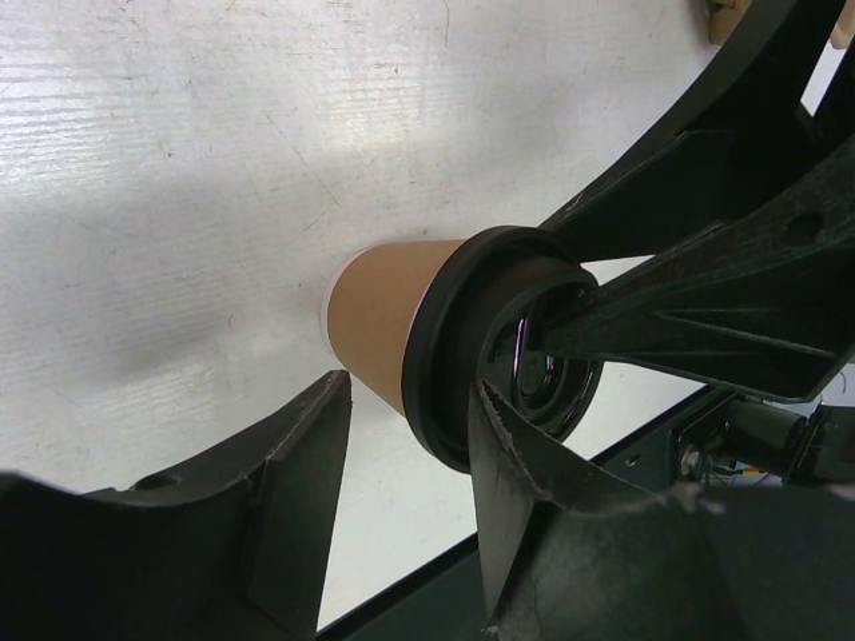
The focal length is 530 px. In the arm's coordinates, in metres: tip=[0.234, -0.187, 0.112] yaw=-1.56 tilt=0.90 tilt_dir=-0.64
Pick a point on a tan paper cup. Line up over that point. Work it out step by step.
Tan paper cup: at (378, 290)
Spot straight below the gripper: (277, 326)
Error right in the image: about 0.019 m
Error up in the image: about 0.021 m
Image right, in the arm's axes = (cos(yaw), sin(yaw)) = (cos(-1.56), sin(-1.56)) = (0.011, -1.000)
Image up, in the arm's axes = (-sin(yaw), cos(yaw)) = (1.000, 0.011)
Move = error right * image right + error up * image up = 0.019 * (0.011, -1.000) + 0.021 * (1.000, 0.011) = (0.021, -0.019) m
Goal = tip + move = (0.234, -0.187) + (0.021, -0.019) = (0.255, -0.206) m
Distance to move = sqrt(0.021^2 + (-0.019)^2) = 0.028 m
Lined up before moving (within 0.02 m)? 0.028 >= 0.02, so no
